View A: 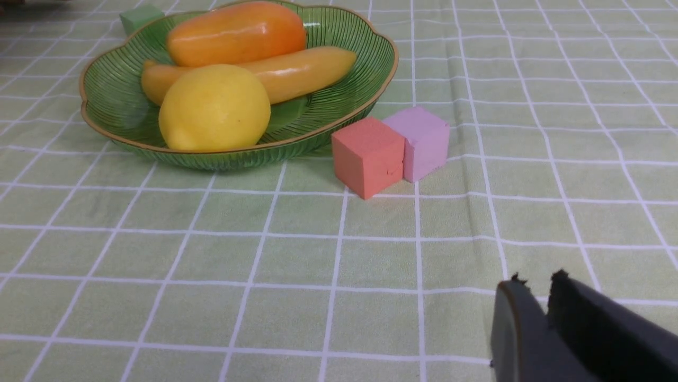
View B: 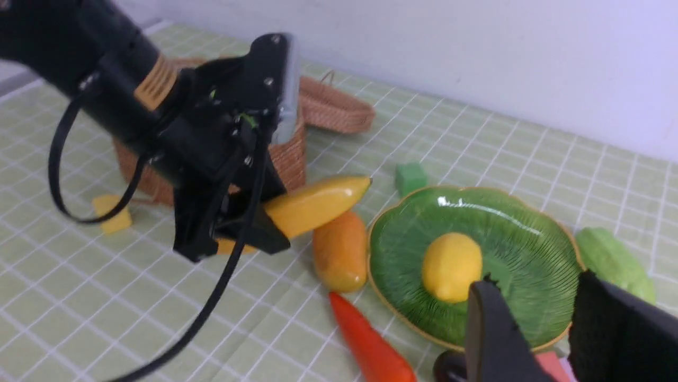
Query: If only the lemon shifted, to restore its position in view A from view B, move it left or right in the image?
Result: left
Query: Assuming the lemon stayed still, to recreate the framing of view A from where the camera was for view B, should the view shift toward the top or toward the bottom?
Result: toward the bottom
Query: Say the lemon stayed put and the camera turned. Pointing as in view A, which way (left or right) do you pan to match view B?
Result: left
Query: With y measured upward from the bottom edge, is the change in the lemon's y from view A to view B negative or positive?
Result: negative
